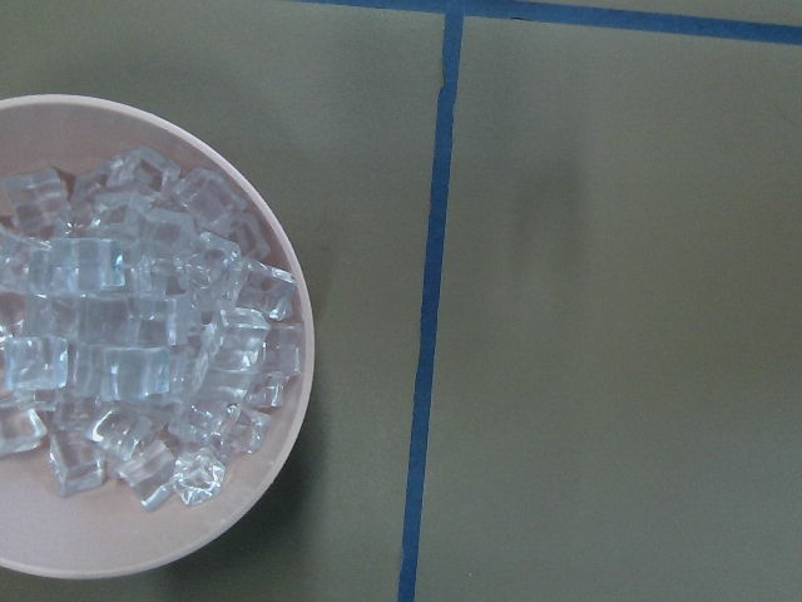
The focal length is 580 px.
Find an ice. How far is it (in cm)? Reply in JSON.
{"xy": [23, 429], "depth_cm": 29.2}
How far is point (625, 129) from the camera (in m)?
0.327
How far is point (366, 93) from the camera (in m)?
0.324
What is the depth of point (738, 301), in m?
0.338
